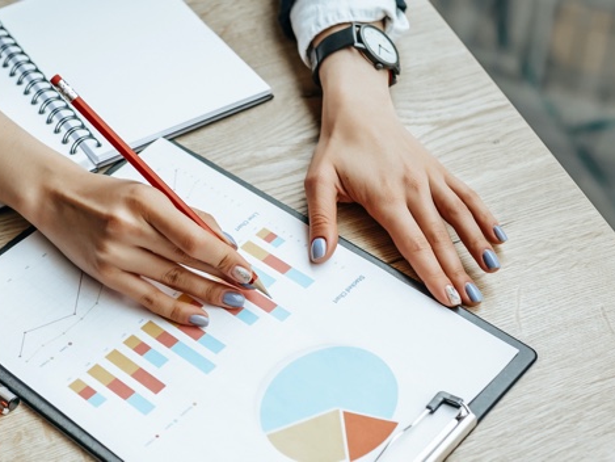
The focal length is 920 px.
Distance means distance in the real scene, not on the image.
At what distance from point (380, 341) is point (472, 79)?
364 millimetres

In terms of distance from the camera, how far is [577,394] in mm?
709

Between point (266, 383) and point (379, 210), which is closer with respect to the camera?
point (266, 383)

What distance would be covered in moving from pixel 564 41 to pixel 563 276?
110 centimetres

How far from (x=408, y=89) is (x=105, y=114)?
1.02 ft

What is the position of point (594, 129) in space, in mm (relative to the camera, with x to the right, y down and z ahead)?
(515, -183, 1695)

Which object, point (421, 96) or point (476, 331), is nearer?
point (476, 331)

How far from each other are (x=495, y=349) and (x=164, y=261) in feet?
0.90

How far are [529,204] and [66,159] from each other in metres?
0.42

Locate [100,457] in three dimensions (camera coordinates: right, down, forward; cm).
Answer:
(-15, 16, 65)

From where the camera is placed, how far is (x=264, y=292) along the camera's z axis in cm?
75

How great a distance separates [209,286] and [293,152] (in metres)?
0.20

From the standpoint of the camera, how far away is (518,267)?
802mm

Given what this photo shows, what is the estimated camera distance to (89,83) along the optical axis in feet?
2.99

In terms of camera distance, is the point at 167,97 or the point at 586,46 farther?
the point at 586,46

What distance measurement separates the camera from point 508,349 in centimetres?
73

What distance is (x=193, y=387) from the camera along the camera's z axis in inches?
27.1

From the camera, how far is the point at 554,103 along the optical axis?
5.66 ft

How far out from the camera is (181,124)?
88 cm

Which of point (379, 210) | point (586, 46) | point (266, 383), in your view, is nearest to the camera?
point (266, 383)

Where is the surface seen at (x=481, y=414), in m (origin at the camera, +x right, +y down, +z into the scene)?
(0.13, 0.13, 0.69)

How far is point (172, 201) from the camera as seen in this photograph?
0.76m

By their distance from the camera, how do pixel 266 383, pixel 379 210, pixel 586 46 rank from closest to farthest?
pixel 266 383 < pixel 379 210 < pixel 586 46
